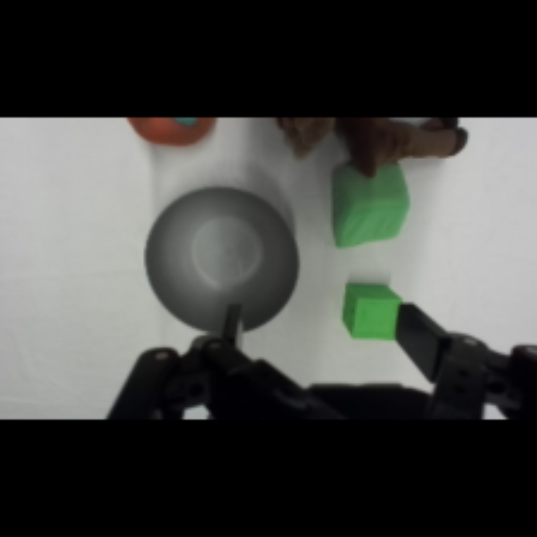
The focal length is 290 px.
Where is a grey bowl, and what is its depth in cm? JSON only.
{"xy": [212, 250], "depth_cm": 38.3}
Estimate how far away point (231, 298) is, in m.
0.39
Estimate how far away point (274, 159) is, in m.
0.35
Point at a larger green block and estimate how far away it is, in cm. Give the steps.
Location: (375, 209)
Edge pixels: (335, 207), (409, 204)
Apparent size = sqrt((409 - 335)**2 + (207 - 204)**2) = 74 px
Real size ~ 8.1 cm
Depth = focal length * real size / apparent size = 290 * 8.1 / 74 = 31.7 cm
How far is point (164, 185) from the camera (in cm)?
36.3
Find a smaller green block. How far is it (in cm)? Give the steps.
Location: (372, 312)
Edge pixels: (372, 286), (372, 339)
Apparent size = 339 - 286 = 53 px
Real size ~ 6.7 cm
Depth = focal length * real size / apparent size = 290 * 6.7 / 53 = 36.7 cm
